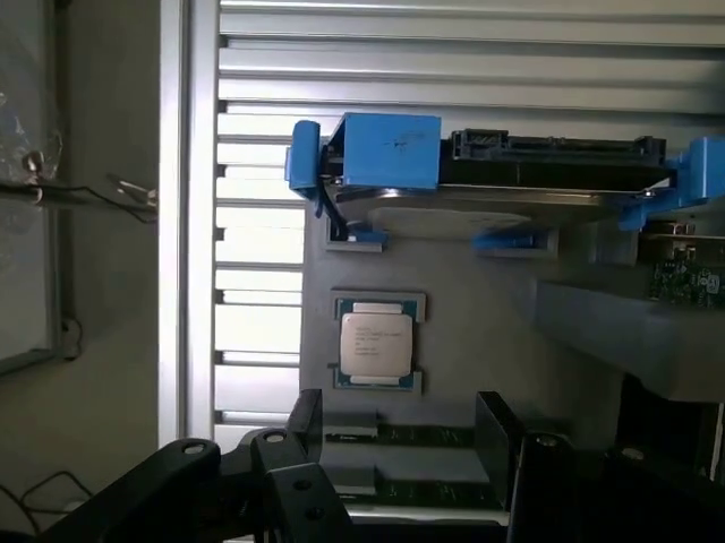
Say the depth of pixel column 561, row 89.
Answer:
10.8 in, roughly.
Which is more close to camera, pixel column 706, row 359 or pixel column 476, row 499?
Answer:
It looks like pixel column 706, row 359 is nearer.
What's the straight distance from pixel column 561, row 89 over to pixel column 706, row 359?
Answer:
roughly 7.8 in
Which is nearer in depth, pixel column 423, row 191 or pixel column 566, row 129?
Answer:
Pixel column 423, row 191 is closer to the camera.
